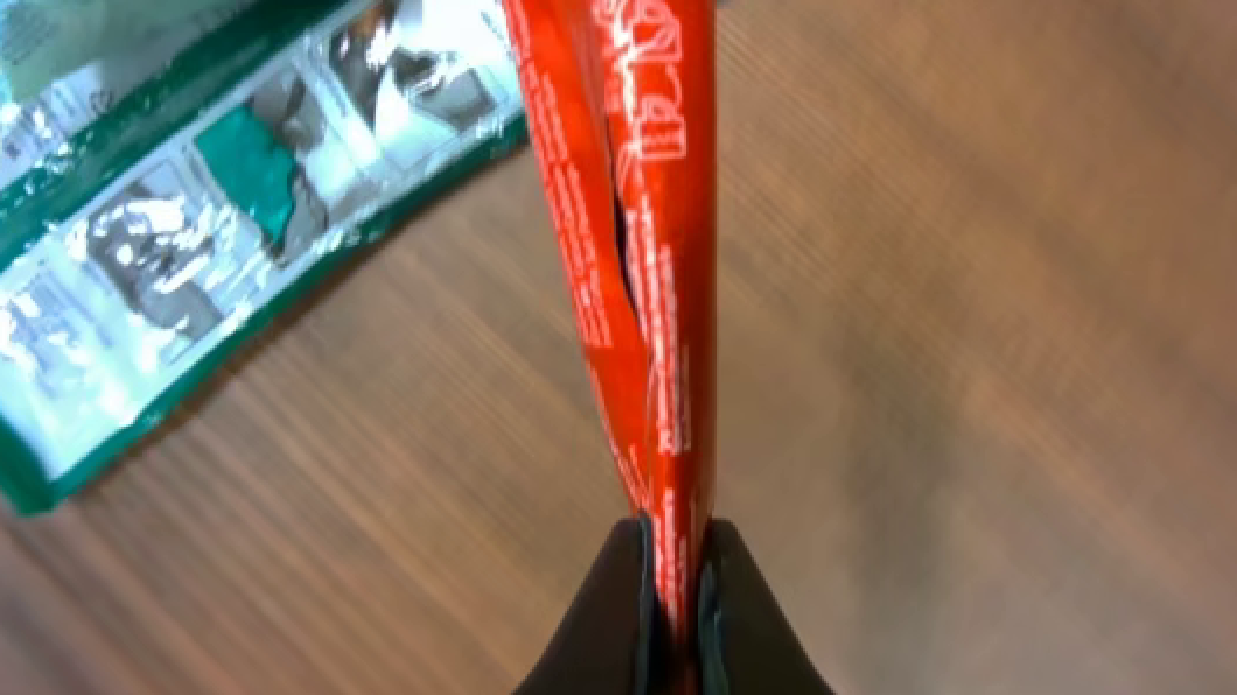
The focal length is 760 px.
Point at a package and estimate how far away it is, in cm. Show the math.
Location: (339, 103)
Endpoints: (151, 79), (313, 284)
Apparent span = sqrt((313 - 151)^2 + (284 - 79)^2) = 261 px
Real span: about 8.1 cm
Distance from the camera = focal length * real span / apparent span = 760 * 8.1 / 261 = 23.6 cm
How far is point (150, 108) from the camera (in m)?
0.23
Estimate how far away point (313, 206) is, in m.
0.22
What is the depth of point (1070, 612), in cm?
22.5
